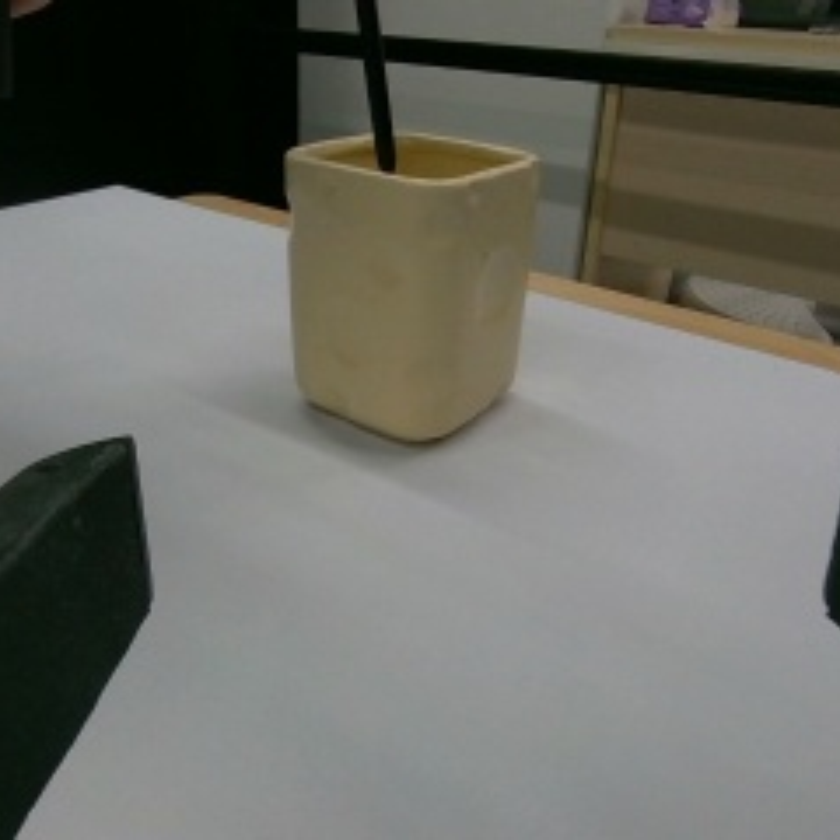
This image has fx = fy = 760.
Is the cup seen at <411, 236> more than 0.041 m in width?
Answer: Yes.
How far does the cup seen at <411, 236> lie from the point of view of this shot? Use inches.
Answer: 10.5 in.
